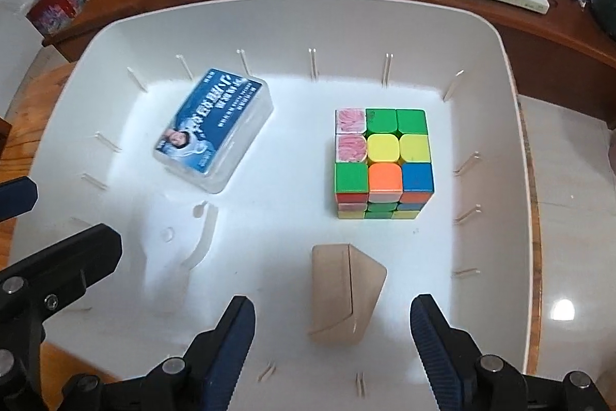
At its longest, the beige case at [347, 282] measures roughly six centimetres.
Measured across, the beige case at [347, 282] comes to four centimetres.
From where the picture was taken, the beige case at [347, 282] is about eighteen centimetres away.
